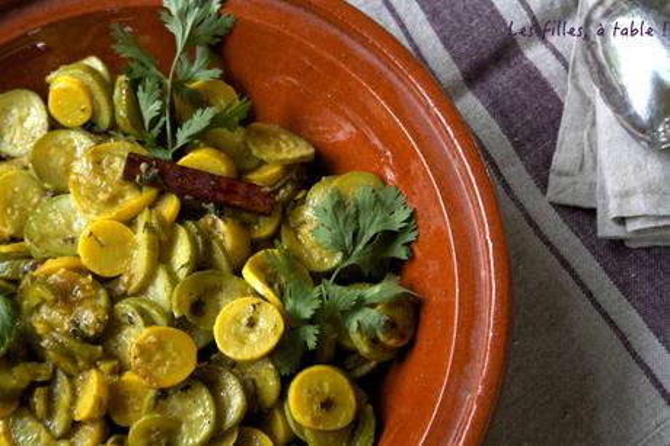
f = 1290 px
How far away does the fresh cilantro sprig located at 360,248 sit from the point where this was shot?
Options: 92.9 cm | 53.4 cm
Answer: 53.4 cm
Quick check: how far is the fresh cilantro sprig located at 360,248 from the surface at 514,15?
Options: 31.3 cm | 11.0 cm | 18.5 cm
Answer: 18.5 cm
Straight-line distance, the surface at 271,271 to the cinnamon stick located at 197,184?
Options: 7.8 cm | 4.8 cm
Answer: 4.8 cm
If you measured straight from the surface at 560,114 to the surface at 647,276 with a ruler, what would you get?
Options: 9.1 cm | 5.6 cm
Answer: 9.1 cm
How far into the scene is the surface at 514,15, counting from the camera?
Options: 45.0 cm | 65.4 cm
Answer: 65.4 cm
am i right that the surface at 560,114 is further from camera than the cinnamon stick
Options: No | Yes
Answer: Yes
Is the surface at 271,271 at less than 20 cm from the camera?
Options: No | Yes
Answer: No
